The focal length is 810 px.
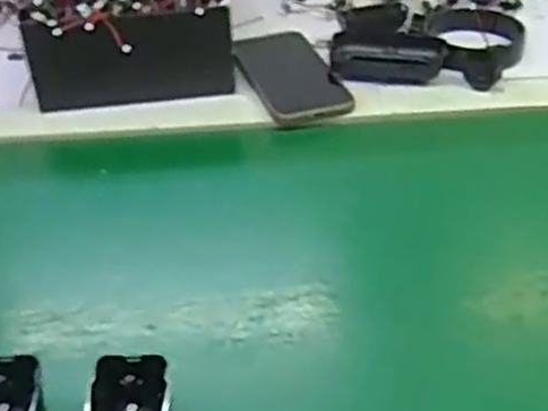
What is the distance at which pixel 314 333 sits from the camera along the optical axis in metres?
0.528

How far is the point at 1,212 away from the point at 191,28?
35.4 cm

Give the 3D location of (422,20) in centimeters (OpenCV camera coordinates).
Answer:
(15.4, -19.0, 84.4)

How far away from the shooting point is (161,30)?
2.281 ft

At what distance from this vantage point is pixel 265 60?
79.5 cm

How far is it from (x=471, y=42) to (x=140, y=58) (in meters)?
0.318

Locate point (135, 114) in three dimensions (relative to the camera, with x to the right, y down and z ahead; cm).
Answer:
(-12.3, -8.0, 73.5)

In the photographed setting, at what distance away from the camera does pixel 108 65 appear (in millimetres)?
691

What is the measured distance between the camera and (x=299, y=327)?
529 mm

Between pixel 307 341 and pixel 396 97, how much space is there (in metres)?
0.305

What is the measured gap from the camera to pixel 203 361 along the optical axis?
20.10 inches

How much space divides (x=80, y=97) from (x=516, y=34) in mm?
425

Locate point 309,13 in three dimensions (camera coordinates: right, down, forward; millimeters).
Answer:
(40, -209, 898)

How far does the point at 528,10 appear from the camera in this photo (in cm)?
90.1

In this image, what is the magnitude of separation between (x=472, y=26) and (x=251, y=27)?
24.8 cm

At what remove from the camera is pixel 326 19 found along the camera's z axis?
2.903ft

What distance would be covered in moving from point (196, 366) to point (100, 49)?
30.3 cm

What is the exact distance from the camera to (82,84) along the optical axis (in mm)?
697
